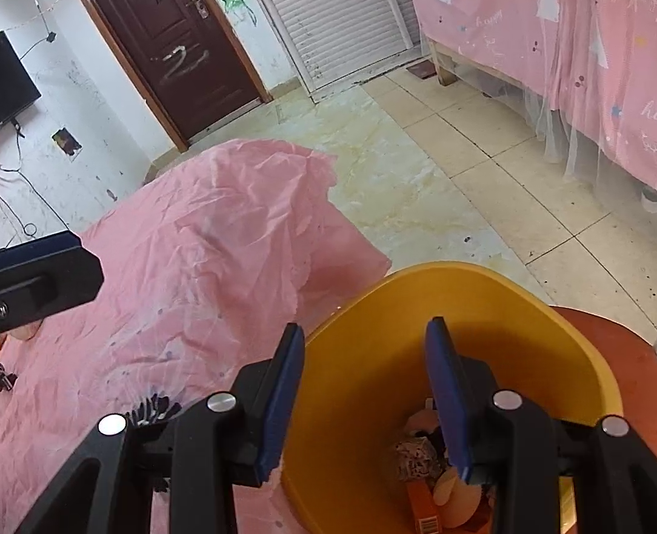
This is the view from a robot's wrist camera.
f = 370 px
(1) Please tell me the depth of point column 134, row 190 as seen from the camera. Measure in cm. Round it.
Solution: approx. 256 cm
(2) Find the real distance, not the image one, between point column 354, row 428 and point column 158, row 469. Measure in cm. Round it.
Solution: approx. 32 cm
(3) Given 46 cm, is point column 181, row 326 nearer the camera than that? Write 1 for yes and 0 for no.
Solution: 1
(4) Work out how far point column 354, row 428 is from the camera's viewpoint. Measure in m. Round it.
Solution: approx. 0.36 m
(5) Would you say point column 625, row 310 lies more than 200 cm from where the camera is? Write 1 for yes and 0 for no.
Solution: 0
